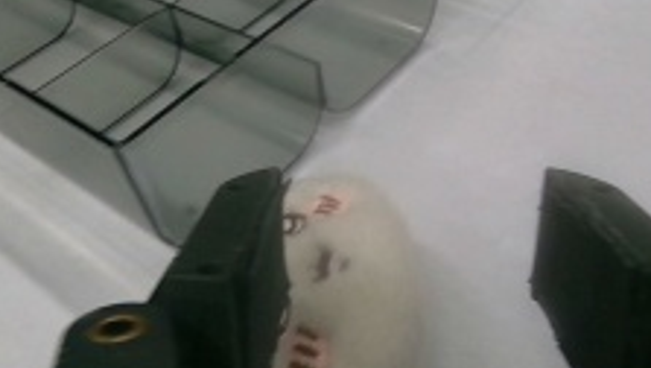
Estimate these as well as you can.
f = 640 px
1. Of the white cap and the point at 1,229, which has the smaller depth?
No white cap in view.
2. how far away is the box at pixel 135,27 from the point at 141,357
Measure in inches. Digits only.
7.4
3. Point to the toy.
354,290
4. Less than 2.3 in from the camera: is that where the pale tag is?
Not in view.
